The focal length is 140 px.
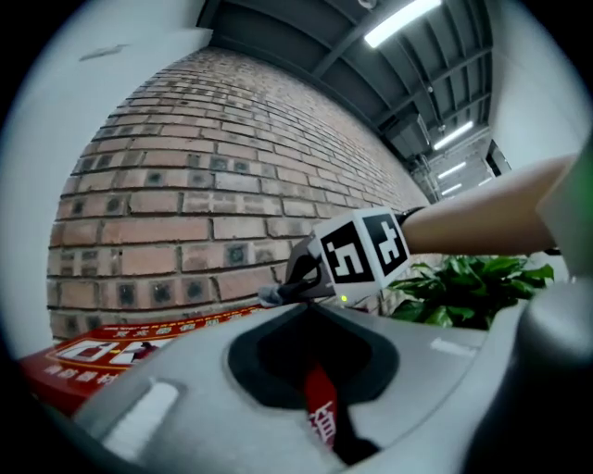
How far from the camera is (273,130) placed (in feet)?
1.564

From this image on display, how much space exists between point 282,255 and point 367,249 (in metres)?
0.256

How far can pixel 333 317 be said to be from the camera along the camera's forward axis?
83 mm

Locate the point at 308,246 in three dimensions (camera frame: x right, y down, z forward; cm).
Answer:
(1.2, 1.7, 20.4)

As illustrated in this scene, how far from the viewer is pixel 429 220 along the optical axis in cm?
13.1

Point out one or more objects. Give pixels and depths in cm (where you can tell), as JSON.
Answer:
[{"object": "cloth tuft", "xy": [271, 296], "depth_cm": 22.2}, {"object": "green plant", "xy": [464, 287]}]

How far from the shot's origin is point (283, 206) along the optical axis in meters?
0.383

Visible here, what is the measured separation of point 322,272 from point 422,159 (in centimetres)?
396.8

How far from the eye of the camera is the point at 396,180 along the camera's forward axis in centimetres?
138.4

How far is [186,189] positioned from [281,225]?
0.241 meters

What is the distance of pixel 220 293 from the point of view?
235mm

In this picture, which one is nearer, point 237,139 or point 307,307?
point 307,307

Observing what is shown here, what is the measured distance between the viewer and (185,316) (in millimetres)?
187

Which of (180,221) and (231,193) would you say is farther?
(231,193)

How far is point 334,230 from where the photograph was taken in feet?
0.412

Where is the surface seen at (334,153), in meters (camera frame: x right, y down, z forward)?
(0.189, -0.447, 0.686)

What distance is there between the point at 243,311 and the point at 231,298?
50 millimetres

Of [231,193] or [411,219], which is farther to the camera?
[231,193]
